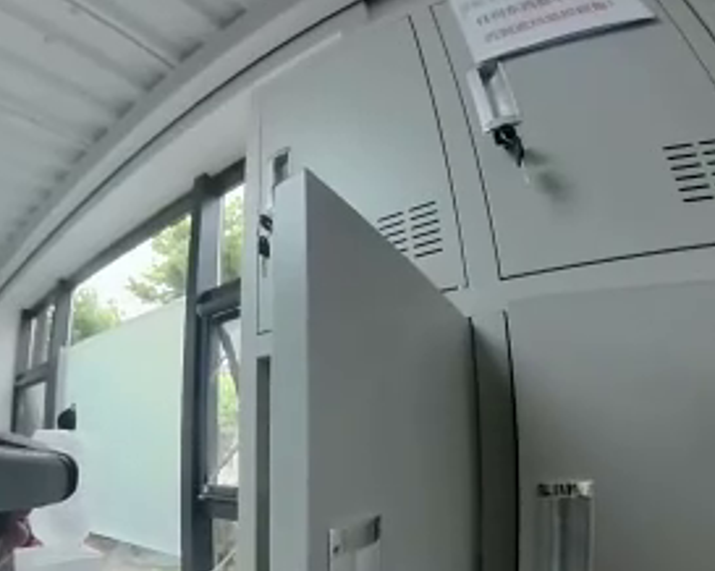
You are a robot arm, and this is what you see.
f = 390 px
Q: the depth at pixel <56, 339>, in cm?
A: 245.2
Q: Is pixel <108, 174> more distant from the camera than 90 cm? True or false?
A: true
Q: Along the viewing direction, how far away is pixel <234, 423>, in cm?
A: 154.5
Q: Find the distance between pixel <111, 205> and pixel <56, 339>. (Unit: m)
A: 1.296
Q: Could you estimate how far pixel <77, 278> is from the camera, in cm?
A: 258.7
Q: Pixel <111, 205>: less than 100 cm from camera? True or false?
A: false
